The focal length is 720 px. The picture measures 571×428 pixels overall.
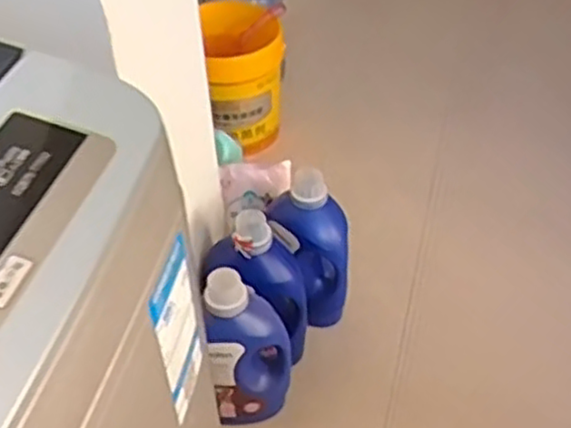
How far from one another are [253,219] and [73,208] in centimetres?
76.7

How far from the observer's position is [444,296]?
4.883 feet

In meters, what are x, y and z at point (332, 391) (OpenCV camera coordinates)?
(0.085, 0.321, 1.287)

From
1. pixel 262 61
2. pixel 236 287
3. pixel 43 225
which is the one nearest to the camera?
pixel 43 225

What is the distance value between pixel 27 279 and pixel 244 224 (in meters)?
0.804

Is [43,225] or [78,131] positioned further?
[78,131]

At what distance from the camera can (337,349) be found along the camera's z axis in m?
1.346

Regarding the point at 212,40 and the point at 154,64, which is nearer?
the point at 154,64

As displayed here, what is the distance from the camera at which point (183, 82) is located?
110.8cm

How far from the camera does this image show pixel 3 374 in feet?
0.976

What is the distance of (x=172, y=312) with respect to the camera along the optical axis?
46.1cm

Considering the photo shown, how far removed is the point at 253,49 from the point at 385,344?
2.533 feet

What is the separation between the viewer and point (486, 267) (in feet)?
5.201

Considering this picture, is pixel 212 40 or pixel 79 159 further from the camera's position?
pixel 212 40

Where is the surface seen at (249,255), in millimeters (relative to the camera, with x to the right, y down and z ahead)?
(-56, 64, 1117)

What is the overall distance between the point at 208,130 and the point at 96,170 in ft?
2.531

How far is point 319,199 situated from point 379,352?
0.349 meters

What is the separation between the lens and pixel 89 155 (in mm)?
393

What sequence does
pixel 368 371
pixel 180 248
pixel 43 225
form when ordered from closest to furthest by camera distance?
pixel 43 225, pixel 180 248, pixel 368 371

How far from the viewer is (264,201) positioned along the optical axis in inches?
53.11

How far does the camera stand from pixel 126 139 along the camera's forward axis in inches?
16.06

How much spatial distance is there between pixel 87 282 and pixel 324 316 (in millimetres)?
1017

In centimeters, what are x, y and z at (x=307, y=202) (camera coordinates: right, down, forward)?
(3.6, -1.8, 119.6)
